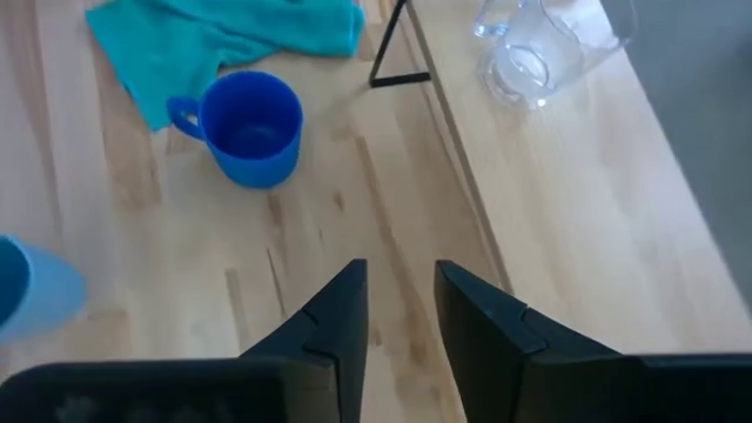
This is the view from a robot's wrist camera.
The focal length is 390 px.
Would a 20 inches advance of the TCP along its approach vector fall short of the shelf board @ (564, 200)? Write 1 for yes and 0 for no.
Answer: 0
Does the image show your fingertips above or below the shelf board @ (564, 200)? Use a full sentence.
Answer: In the image, the fingertips are below the shelf board @ (564, 200).
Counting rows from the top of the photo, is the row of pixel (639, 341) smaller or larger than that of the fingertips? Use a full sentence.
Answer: The row number is larger for pixel (639, 341).
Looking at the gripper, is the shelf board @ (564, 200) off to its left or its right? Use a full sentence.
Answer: Relative to my fingers, the shelf board @ (564, 200) is on my right.
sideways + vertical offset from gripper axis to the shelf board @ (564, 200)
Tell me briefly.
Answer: You'd move 5.4 inches right and 1.7 inches down.
